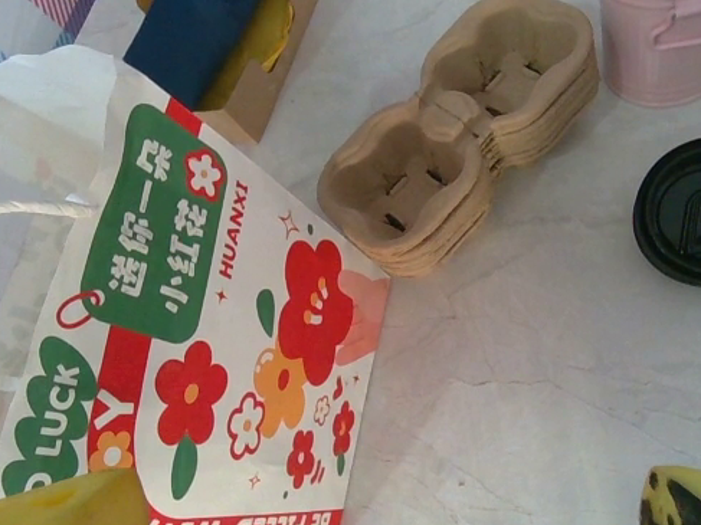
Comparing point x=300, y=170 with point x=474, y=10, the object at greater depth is point x=300, y=170.
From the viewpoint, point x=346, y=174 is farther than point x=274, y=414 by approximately 104mm.
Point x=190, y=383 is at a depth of 253mm.
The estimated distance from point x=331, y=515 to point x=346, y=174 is 239mm.
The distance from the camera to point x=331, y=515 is 381mm.
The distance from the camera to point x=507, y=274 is 412mm.
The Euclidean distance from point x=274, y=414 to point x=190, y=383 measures 71mm.
